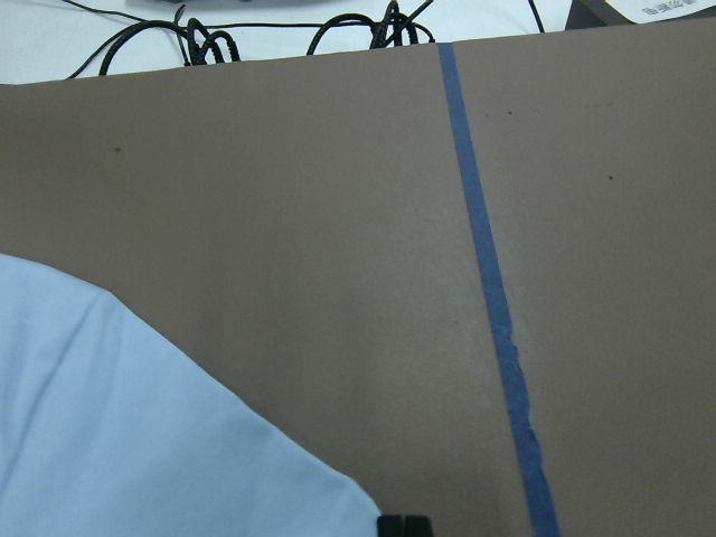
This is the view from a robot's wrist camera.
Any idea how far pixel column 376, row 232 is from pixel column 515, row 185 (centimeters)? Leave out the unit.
8.3
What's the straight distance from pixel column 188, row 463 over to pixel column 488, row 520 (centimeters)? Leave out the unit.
12.4
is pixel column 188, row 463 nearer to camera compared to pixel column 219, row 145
yep
